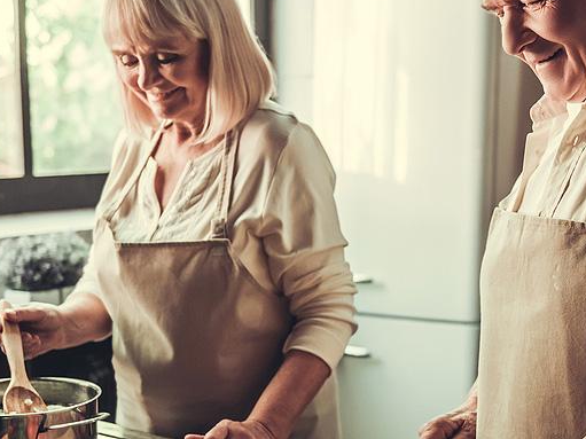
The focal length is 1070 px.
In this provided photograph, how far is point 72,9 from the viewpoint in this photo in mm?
3319

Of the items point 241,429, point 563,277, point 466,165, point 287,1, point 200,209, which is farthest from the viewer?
point 287,1

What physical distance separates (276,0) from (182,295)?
2.33 metres

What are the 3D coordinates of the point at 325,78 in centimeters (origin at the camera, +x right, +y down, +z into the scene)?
(10, -43, 327)

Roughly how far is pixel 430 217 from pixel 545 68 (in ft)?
5.60

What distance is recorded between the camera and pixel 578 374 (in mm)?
1285

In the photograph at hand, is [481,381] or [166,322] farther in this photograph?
[166,322]

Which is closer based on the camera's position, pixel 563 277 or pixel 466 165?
pixel 563 277

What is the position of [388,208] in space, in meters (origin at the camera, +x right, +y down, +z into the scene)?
(0.28, -0.03, 3.13)

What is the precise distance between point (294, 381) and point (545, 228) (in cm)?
55

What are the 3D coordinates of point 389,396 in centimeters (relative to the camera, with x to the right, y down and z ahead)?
(29, 53, 316)

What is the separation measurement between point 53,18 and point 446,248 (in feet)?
4.49

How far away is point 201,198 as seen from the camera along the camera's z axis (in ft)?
5.91

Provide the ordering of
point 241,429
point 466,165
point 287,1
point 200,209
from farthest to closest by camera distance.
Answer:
point 287,1 > point 466,165 > point 200,209 > point 241,429

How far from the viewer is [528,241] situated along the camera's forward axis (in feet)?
4.38

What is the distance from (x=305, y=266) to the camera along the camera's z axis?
1.75 m

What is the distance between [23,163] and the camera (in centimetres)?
321

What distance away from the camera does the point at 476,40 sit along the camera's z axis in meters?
2.97

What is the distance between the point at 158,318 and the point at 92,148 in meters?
1.80

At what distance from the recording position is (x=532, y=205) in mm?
1382

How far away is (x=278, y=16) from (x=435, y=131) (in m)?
1.09

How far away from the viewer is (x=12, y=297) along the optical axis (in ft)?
8.95
